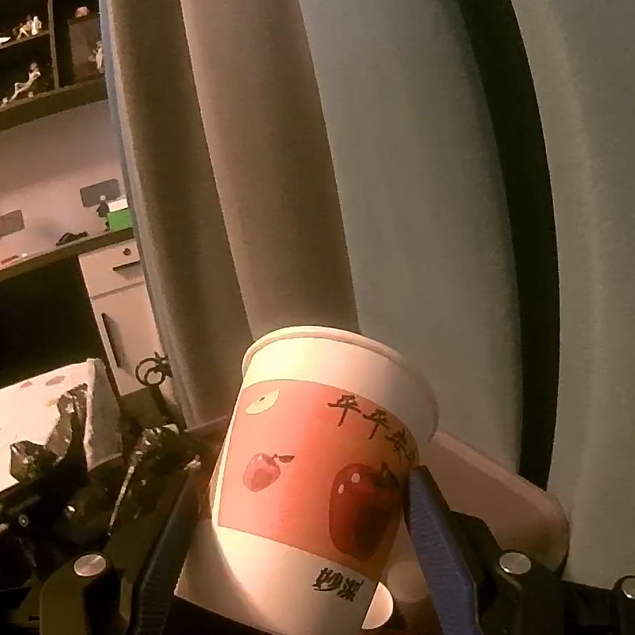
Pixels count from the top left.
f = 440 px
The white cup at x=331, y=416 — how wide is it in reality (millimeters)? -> The span of the white cup at x=331, y=416 from edge to edge is 50 mm.
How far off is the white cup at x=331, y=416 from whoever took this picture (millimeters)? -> The depth of the white cup at x=331, y=416 is 108 mm.
